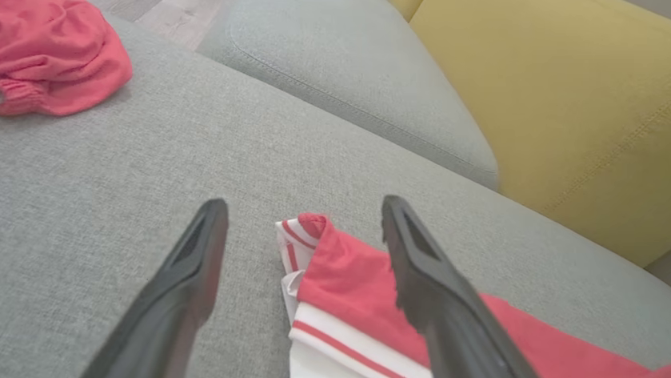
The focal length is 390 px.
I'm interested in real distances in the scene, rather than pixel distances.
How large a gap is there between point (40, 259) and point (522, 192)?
0.74 meters

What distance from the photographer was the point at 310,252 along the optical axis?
209 millimetres

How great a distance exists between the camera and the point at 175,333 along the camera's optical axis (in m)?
0.07

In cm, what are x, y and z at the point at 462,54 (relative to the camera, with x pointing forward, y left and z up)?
(109.5, -35.0, 37.3)

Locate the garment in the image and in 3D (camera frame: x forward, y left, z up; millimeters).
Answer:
(341, 270), at (196, -3, -40)

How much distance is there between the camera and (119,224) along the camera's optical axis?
0.19 metres

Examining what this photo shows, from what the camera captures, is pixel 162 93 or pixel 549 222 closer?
pixel 162 93

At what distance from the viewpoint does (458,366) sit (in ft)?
0.22

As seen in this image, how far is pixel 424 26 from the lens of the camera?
1408mm

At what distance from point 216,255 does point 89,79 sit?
21.9cm

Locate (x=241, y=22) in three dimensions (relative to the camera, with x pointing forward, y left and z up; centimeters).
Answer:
(59.9, 14.8, 26.4)

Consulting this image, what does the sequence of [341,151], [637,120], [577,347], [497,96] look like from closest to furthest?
[577,347] → [341,151] → [637,120] → [497,96]

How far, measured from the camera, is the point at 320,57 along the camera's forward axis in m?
0.61

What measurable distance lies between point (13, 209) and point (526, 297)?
1.151 feet

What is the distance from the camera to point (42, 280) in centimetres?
15.3

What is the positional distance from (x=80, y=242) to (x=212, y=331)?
74 mm

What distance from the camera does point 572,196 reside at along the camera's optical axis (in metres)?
0.68

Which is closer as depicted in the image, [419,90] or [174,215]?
[174,215]
